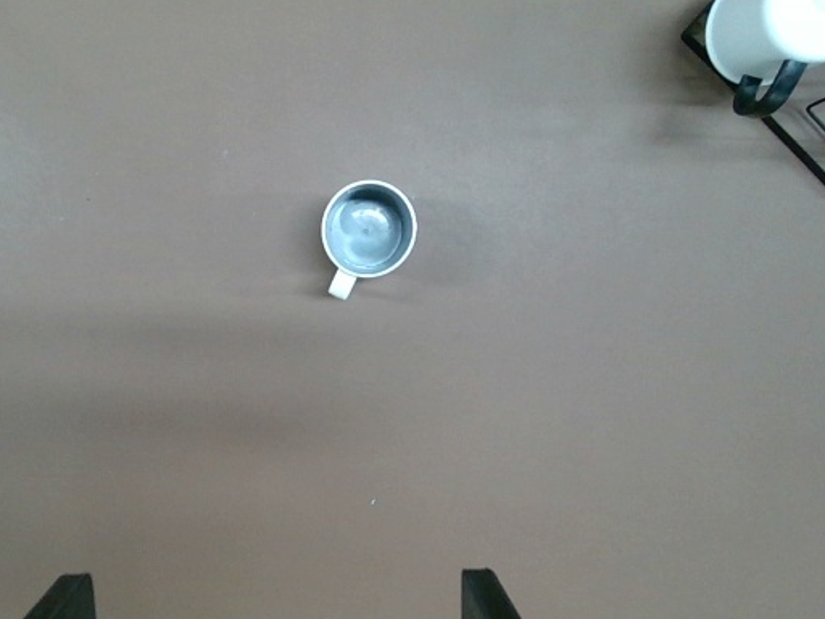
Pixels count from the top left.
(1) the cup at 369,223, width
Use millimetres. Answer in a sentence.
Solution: From the image, the width of the cup at 369,223 is estimated at 90 millimetres.
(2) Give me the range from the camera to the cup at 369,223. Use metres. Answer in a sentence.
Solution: In camera coordinates, the cup at 369,223 has a depth of 0.618 metres.
